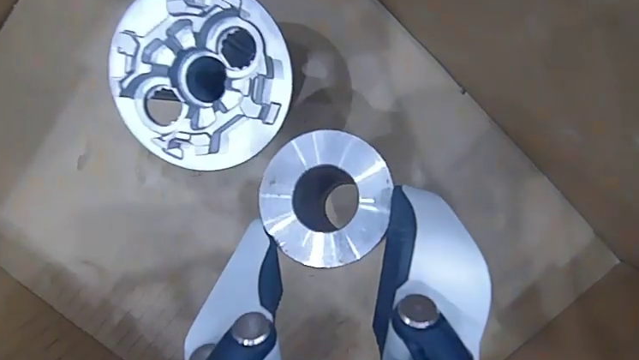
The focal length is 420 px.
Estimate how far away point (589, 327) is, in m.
0.19
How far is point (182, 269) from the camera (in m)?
0.21
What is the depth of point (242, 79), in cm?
13.1
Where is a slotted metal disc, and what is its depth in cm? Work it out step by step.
Location: (197, 92)
Opposite edges: (109, 73), (291, 73)
Span in the image = 291 − 109 = 182 px
Real span ≈ 5.7 cm
Depth = focal length × real span / span in the image = 420 × 5.7 / 182 = 13.2 cm
